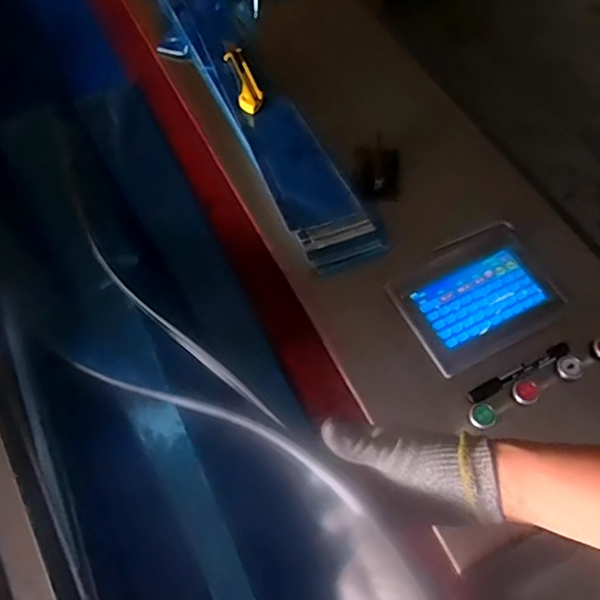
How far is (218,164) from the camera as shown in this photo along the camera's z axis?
805 millimetres

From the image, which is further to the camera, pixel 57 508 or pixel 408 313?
pixel 408 313

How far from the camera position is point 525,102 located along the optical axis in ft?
6.303

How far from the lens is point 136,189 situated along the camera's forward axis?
0.770m

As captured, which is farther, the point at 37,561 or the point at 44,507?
the point at 44,507

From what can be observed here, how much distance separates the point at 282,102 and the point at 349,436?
585 mm

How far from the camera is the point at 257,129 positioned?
2.584 feet

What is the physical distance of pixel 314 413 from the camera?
2.075ft

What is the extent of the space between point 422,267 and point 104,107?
1.880 ft

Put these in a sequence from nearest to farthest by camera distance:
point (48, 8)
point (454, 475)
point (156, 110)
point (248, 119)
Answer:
point (454, 475), point (248, 119), point (156, 110), point (48, 8)

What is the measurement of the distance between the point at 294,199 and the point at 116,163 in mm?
290

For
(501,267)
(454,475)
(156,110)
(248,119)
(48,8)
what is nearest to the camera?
(454,475)

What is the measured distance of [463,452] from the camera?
0.369m

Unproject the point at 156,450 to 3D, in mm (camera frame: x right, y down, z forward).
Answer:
(-157, 165, 579)

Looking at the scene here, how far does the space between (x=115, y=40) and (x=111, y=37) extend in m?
0.012

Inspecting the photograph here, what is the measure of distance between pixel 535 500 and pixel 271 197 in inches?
19.71

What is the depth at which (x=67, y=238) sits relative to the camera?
72.2cm

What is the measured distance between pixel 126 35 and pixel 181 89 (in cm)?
18.5

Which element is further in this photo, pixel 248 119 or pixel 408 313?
pixel 248 119

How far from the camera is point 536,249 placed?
69.7 centimetres

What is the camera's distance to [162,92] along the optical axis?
890mm

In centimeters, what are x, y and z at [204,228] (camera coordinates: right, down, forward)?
(-13.2, -9.9, 73.3)

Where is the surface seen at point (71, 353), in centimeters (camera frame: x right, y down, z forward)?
(-25.5, 6.0, 59.1)
